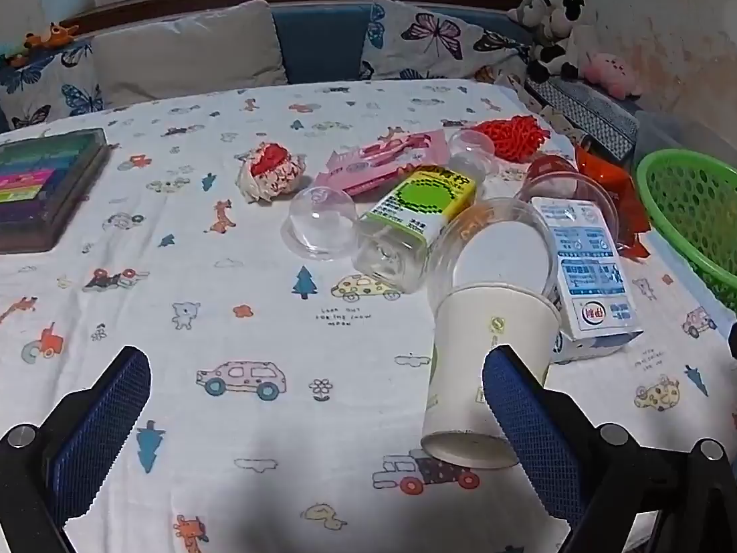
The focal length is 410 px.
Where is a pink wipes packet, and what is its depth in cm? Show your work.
Pixel: (360, 169)
Endpoints: (313, 184), (445, 139)
Apparent span = √((445 - 313)² + (184 - 139)²) = 139 px
True span ≈ 13.0 cm
Distance = focal length × true span / apparent span = 410 × 13.0 / 139 = 38.3 cm
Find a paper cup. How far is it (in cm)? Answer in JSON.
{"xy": [482, 317], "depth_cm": 19.1}
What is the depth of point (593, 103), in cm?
102.7
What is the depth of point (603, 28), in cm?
106.6
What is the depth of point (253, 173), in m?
0.365
